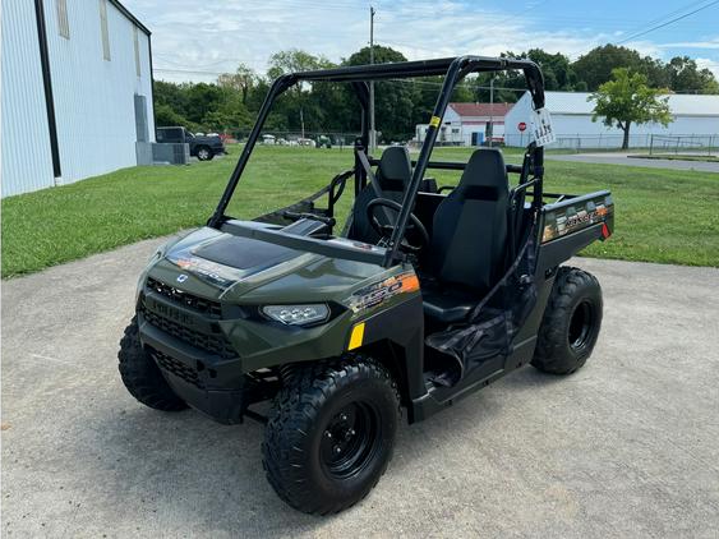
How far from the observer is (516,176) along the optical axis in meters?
4.11

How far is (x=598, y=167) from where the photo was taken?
24572 mm

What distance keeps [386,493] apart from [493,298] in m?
1.39

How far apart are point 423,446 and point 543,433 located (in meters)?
0.70

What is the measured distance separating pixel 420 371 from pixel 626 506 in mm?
1102

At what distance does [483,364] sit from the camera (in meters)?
3.25

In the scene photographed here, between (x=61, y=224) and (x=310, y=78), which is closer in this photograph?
(x=310, y=78)

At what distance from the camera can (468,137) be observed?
151 ft

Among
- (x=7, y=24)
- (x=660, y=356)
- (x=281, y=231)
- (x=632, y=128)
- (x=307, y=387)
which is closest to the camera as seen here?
(x=307, y=387)

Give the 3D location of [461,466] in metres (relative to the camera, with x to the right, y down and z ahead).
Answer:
(0.51, 0.99, 3.00)

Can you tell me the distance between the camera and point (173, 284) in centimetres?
277

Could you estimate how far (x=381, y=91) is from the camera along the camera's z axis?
5.71m

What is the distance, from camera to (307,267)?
8.86 ft

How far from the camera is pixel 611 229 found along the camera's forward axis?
170 inches

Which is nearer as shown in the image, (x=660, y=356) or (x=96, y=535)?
(x=96, y=535)

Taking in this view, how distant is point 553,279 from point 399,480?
168 cm

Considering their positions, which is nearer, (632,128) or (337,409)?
(337,409)

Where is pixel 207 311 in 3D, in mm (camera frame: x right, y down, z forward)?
(-647, 177, 2597)

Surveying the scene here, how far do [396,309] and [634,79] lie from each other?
48.6 meters

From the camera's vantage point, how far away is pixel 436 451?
10.3ft

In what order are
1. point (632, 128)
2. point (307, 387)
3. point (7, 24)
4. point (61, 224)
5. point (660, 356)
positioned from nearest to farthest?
point (307, 387) → point (660, 356) → point (61, 224) → point (7, 24) → point (632, 128)

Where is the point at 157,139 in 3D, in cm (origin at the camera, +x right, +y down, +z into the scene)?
(-1030, -662, 3121)

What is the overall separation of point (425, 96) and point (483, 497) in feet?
11.2
